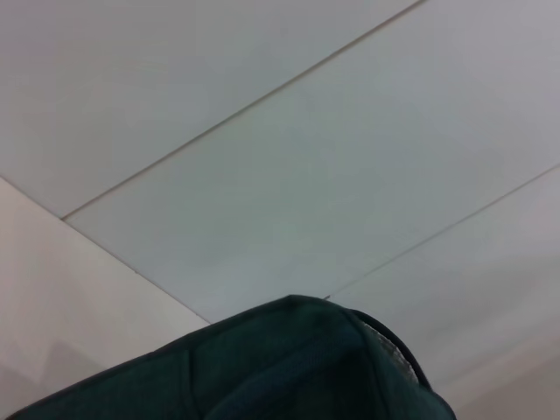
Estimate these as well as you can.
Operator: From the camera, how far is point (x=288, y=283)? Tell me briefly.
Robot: Point (x=288, y=283) is at a depth of 663 millimeters.
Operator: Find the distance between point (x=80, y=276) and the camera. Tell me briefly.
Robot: In this image, the depth of point (x=80, y=276) is roughly 435 millimeters.
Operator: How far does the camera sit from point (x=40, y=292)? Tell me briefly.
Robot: Point (x=40, y=292) appears at a camera distance of 373 millimeters.
